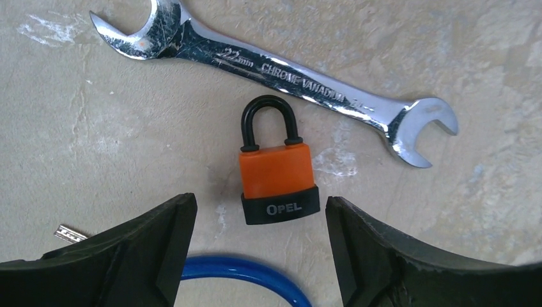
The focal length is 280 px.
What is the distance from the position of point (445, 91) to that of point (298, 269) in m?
0.160

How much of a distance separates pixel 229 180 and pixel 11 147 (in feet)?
0.393

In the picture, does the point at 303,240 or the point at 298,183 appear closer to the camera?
the point at 298,183

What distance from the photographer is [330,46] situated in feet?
0.536

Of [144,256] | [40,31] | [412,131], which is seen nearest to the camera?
[144,256]

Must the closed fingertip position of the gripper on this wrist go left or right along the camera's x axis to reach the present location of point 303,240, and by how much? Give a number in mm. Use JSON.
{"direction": "right", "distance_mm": 28}

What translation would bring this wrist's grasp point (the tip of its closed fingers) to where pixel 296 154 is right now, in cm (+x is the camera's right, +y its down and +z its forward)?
(2.0, -2.5, 0.8)

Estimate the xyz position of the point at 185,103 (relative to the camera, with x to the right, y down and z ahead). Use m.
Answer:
(-0.052, -0.030, 0.158)

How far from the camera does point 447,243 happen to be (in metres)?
0.216

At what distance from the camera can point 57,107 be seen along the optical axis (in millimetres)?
147

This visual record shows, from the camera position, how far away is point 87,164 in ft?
0.515

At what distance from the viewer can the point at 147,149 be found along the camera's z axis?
0.527ft

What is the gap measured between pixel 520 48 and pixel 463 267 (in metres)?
0.206

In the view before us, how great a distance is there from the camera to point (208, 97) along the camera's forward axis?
15.9cm

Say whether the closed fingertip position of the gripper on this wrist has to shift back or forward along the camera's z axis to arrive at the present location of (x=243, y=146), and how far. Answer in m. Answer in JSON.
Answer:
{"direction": "forward", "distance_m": 0.021}

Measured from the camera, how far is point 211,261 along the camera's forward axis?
0.179 m

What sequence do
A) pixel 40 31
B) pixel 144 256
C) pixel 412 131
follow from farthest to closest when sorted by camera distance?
pixel 412 131, pixel 40 31, pixel 144 256

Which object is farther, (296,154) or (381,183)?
(381,183)

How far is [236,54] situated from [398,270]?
0.128 meters

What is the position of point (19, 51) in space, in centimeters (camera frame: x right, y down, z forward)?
(-13.0, -5.3, 13.8)

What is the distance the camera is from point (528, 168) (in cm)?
21.1

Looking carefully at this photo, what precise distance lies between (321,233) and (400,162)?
0.074 m

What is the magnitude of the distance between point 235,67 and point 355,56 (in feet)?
0.242

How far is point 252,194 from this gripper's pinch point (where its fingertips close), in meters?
0.009

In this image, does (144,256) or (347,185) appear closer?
(144,256)

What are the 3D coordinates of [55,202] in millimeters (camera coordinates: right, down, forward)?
(-129, 27, 159)

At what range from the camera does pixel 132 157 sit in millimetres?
160
